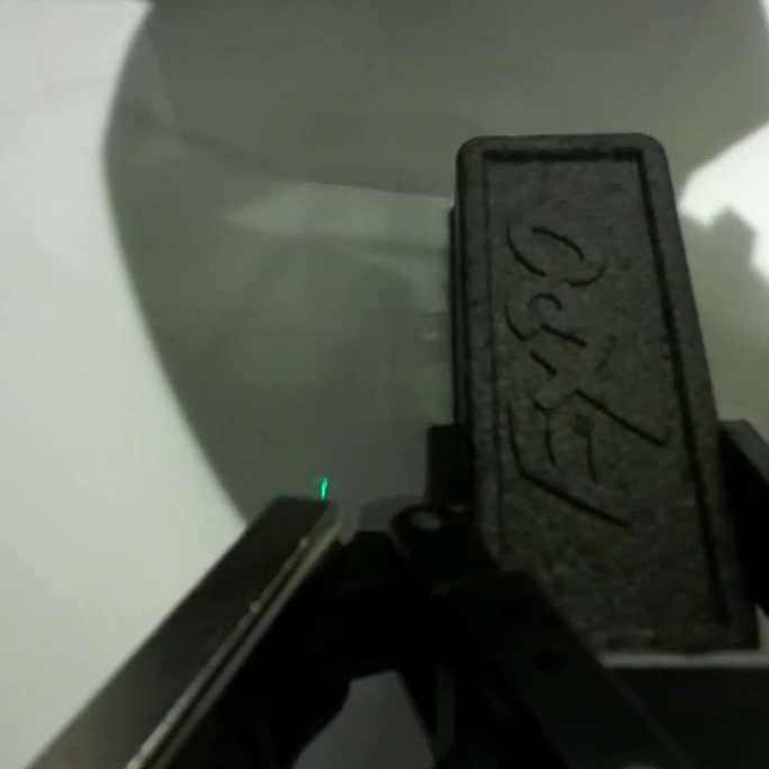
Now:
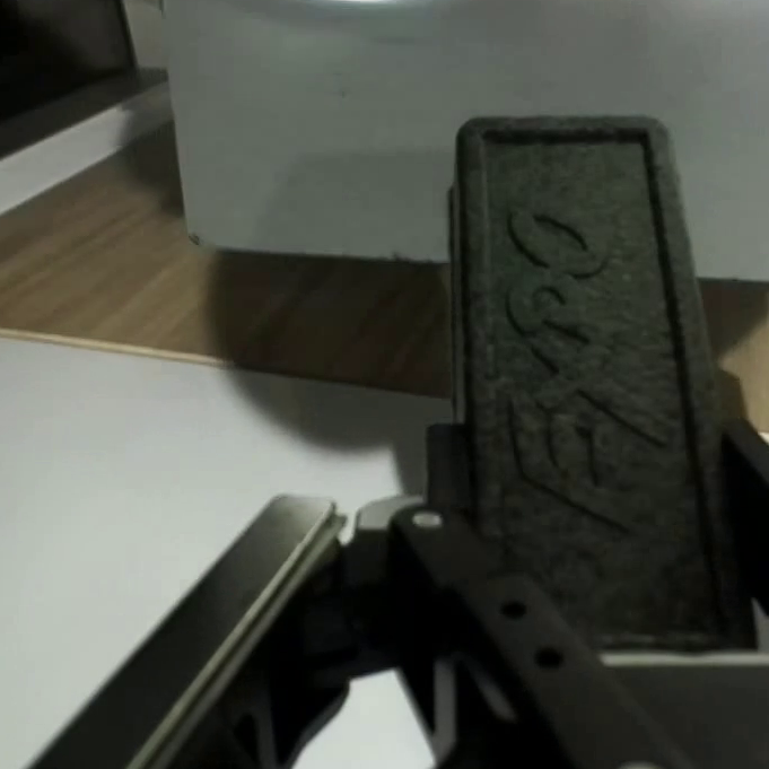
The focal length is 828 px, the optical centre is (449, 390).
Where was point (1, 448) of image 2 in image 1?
out of view
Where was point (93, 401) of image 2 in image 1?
out of view
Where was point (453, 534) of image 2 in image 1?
on the gripper
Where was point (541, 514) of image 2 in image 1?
moved
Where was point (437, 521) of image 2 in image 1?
on the gripper
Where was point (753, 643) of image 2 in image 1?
on the gripper
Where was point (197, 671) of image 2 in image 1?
on the gripper
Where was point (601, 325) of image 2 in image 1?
moved
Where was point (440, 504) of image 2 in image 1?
on the gripper
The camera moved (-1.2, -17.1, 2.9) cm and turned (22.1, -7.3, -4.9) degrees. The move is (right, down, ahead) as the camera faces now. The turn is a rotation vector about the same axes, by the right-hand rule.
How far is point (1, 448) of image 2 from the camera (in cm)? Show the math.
Match in image 1: out of view, so can't triangulate
Estimated depth ≈ 49.5 cm
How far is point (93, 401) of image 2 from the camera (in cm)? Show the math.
Match in image 1: out of view, so can't triangulate
Estimated depth ≈ 53.0 cm
